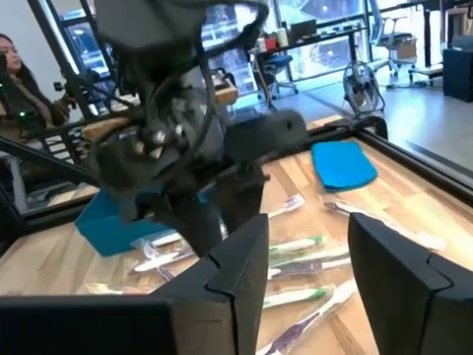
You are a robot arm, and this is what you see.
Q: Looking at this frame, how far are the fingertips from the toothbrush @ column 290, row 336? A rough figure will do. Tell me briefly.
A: Something like 235 mm.
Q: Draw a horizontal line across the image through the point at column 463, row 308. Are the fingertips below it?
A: No.
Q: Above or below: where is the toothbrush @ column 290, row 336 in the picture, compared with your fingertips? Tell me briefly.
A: The toothbrush @ column 290, row 336 appears below the fingertips in the picture.
